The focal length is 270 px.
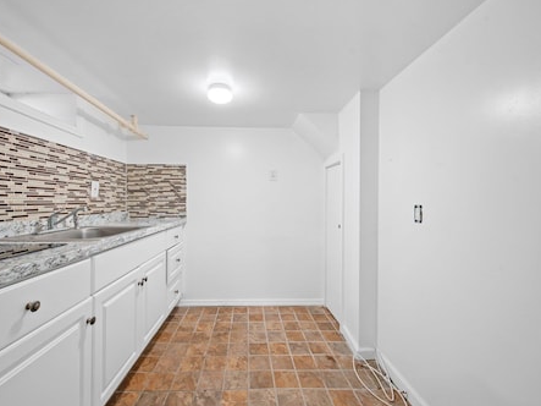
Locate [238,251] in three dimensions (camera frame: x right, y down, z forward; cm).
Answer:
(-39, 57, 321)

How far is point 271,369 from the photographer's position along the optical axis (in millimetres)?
1973

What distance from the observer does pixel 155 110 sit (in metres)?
2.58

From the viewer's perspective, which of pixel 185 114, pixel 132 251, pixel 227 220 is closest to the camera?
pixel 132 251

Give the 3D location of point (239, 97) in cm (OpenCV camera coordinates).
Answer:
(-27, -89, 226)

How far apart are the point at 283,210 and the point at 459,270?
205cm

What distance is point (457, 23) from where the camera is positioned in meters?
1.33

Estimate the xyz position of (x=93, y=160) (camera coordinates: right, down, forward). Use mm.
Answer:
(-1638, -389, 2392)

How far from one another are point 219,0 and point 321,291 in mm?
2955

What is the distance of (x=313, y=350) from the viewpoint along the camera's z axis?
7.43 feet

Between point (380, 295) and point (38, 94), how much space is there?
2971mm

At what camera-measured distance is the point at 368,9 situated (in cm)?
122

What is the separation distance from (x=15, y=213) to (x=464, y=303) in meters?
2.48

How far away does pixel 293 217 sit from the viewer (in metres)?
3.24

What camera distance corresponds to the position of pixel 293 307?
318cm

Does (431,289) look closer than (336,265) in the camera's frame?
Yes

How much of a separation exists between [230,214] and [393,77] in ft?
6.92

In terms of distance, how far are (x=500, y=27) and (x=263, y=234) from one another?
257 cm

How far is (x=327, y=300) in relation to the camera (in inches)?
123

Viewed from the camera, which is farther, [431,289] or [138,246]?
[138,246]

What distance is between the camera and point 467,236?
1285mm

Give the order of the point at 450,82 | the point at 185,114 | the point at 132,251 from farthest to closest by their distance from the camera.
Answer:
the point at 185,114
the point at 132,251
the point at 450,82
